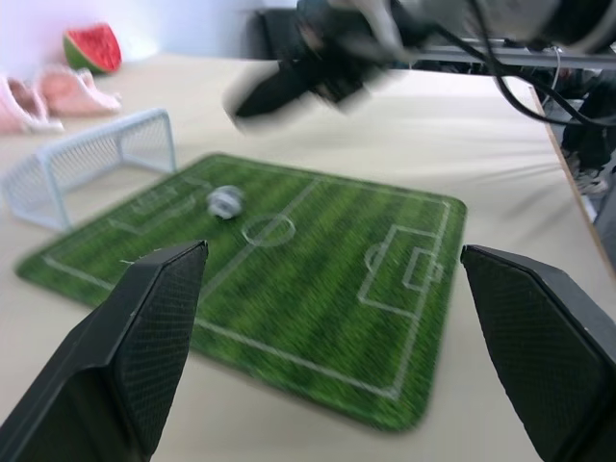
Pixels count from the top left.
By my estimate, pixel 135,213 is 11.1 in from the camera.
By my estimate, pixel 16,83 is 19.1 in from the camera.
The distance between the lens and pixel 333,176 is 13.1 in.
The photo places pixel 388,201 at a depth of 11.5 in.
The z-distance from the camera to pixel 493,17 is 9.9 in.
